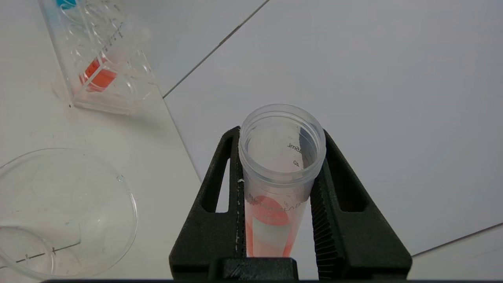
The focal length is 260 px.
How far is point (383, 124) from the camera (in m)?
0.31
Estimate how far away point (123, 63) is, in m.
0.31
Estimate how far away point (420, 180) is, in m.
0.29
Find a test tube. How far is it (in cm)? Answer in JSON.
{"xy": [130, 36], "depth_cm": 28.8}
